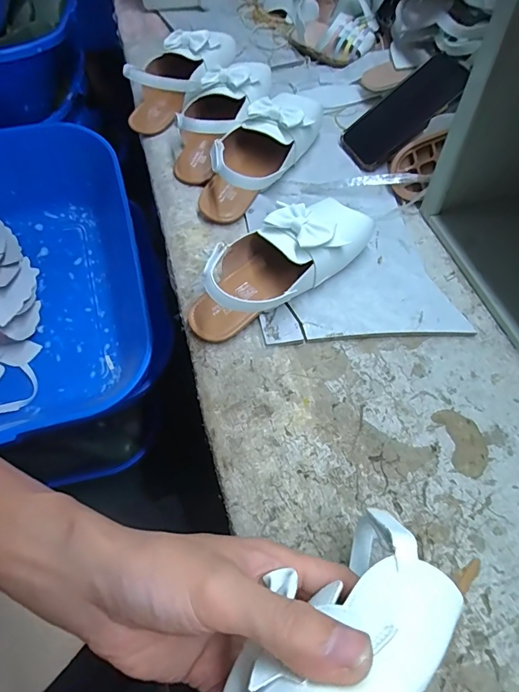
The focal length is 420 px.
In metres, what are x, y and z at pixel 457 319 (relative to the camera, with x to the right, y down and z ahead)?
(0.198, -0.026, 0.415)

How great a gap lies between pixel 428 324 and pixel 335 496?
19.0 cm

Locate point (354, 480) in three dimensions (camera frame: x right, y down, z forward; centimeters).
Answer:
(7.9, 11.3, 34.8)

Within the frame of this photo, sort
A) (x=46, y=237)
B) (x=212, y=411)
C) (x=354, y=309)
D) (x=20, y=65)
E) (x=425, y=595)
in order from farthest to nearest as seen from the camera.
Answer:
(x=46, y=237) > (x=20, y=65) > (x=354, y=309) > (x=212, y=411) > (x=425, y=595)

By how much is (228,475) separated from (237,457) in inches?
0.67

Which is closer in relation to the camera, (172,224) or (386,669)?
(386,669)

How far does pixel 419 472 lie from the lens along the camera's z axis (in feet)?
1.149

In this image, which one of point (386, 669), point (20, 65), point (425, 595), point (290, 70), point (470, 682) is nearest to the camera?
point (386, 669)

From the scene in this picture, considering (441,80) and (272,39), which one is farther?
(272,39)

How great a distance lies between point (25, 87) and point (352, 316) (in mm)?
762

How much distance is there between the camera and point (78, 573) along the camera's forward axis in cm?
20.1

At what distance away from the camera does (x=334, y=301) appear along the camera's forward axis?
1.400ft

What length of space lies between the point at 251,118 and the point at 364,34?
262 millimetres

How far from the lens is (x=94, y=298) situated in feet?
2.798

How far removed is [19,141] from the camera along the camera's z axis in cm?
78.5

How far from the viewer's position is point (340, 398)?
1.262 ft

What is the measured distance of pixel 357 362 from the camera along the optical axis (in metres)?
0.402

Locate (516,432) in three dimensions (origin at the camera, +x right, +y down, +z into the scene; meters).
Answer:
(0.223, 0.075, 0.362)

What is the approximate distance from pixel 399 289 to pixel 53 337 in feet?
2.202

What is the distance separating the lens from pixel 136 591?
182 millimetres

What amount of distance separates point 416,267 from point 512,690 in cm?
35.7

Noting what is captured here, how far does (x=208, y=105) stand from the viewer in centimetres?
53.7

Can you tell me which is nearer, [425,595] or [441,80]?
[425,595]
